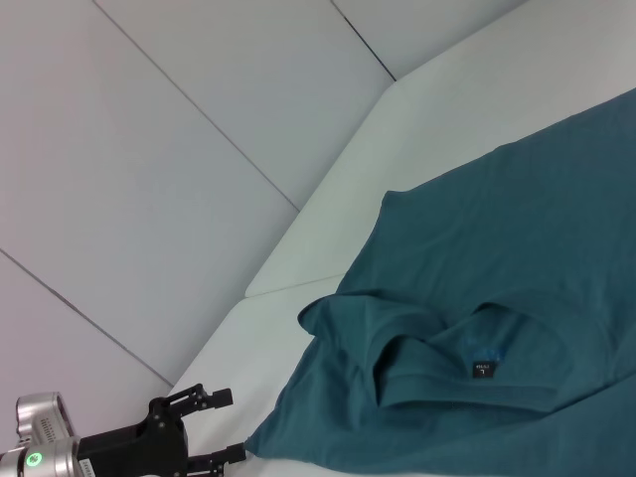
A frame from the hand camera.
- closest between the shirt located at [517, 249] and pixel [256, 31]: The shirt located at [517, 249]
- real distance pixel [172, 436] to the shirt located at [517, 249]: 35 cm
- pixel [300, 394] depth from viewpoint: 60 cm
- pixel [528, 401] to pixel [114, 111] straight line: 79 cm
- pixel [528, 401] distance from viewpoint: 39 cm
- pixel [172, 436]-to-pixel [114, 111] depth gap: 40 cm
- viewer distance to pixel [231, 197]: 104 cm
